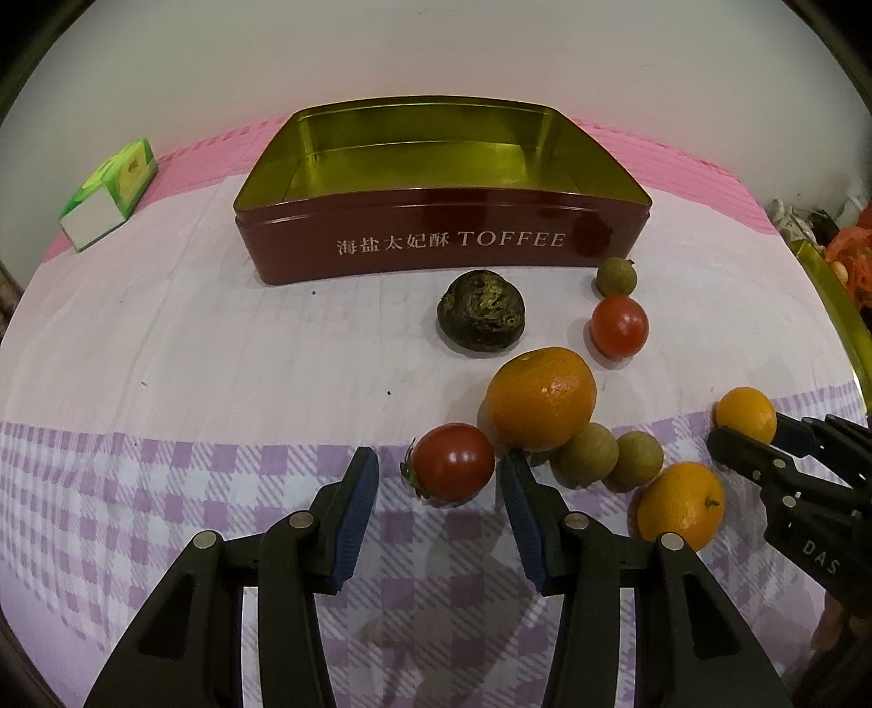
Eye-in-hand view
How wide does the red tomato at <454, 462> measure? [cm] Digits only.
3.0
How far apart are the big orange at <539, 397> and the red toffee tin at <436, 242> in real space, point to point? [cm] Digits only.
9.9
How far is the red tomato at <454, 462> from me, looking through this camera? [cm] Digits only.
10.5
